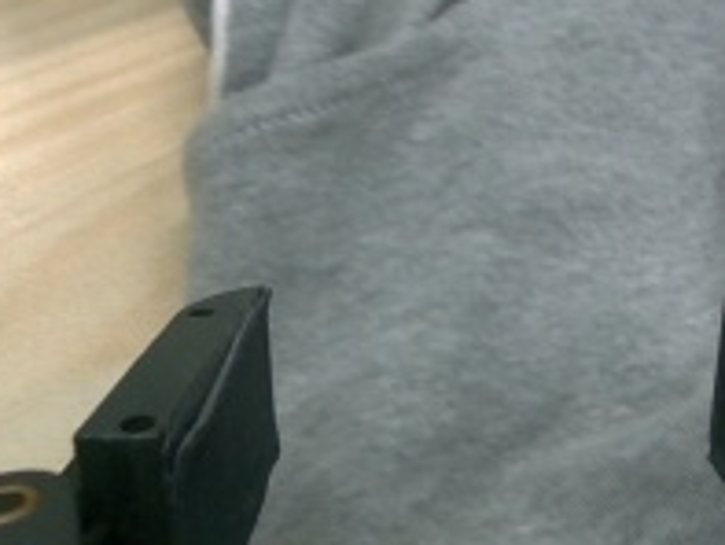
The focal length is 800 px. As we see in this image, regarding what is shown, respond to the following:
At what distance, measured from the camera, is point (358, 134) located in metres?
0.143

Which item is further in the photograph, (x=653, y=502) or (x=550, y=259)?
(x=550, y=259)

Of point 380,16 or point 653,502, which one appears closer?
point 653,502

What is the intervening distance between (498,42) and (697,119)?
1.72 inches

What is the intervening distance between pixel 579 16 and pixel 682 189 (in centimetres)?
4.4

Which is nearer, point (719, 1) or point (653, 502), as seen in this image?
point (653, 502)

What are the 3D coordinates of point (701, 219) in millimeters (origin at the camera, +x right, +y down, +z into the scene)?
(65, -10, 148)

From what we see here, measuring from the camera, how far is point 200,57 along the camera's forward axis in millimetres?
177

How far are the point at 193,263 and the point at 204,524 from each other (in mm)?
61

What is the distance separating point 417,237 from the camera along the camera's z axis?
139 millimetres

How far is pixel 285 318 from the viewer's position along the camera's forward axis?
128 millimetres

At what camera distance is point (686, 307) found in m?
0.139

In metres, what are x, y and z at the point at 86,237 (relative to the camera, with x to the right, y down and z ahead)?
(-0.050, -0.006, 0.152)

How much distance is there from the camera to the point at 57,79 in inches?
6.79

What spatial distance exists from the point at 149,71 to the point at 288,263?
6.6cm

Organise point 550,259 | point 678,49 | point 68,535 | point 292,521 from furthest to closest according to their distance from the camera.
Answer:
point 678,49, point 550,259, point 292,521, point 68,535

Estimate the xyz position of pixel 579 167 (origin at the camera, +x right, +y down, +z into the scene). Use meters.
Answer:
(0.042, -0.020, 0.151)

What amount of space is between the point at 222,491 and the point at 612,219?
9.7 centimetres

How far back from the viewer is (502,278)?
5.42 inches

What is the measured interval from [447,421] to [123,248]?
69 millimetres

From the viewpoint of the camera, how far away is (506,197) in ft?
0.475

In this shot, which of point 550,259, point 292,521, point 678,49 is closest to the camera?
point 292,521

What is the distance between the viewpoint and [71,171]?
0.525 ft
